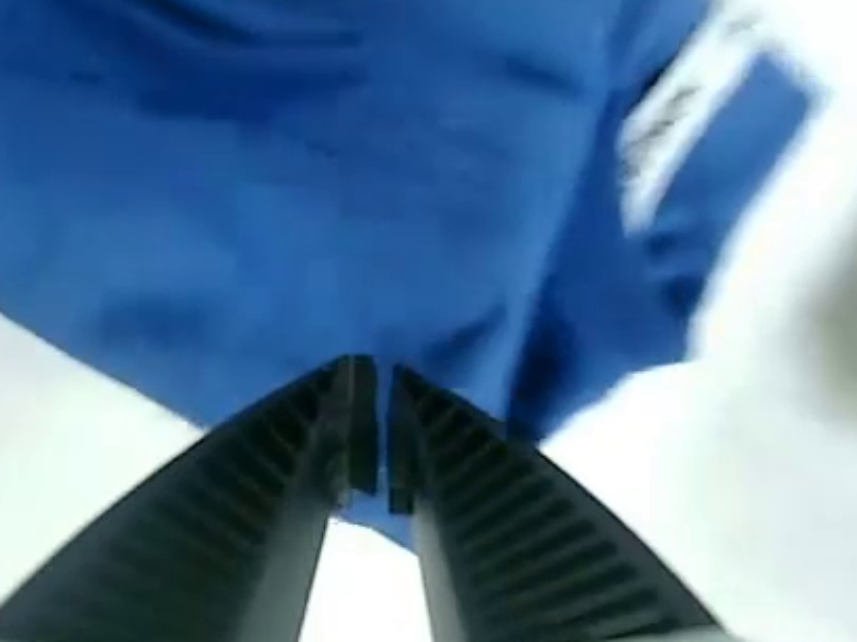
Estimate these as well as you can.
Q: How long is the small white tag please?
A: 39 mm
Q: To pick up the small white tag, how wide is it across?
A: 13 mm
